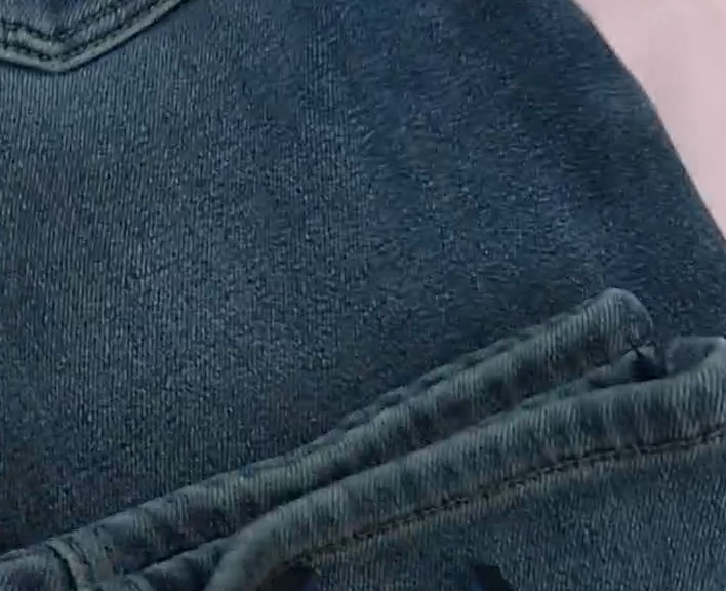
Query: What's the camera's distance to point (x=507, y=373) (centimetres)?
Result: 15.4 cm
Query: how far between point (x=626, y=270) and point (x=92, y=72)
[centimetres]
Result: 13.3 cm
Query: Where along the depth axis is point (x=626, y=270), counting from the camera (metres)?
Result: 0.170 m
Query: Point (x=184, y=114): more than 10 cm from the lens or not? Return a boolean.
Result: true
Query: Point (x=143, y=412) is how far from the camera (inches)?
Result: 6.1 in
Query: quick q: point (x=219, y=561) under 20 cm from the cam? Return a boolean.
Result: true
